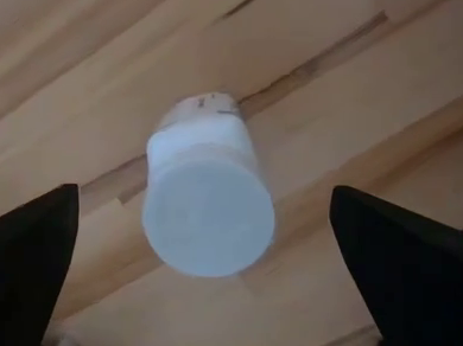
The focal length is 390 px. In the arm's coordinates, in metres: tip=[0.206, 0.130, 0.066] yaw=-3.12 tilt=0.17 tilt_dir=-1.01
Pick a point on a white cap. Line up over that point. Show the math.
White cap: at (209, 207)
Going straight down, the gripper lands at: (214, 206)
Offset right in the image ≈ -0.002 m
Offset up in the image ≈ 0.000 m
Image right, in the arm's axes = (cos(yaw), sin(yaw)) = (cos(-3.12), sin(-3.12)) = (-1.000, -0.022)
Image up, in the arm's axes = (-sin(yaw), cos(yaw)) = (0.022, -1.000)
Move = offset right × image right + offset up × image up = -0.002 × (-1.000, -0.022) + 0.000 × (0.022, -1.000) = (0.002, 0.000) m
Target = tip + move = (0.206, 0.130) + (0.002, 0.000) = (0.208, 0.130) m
Distance to move = √(0.002² + 0.000²) = 0.002 m
Already lined up (within 0.02 m)? 0.002 < 0.02, so yes
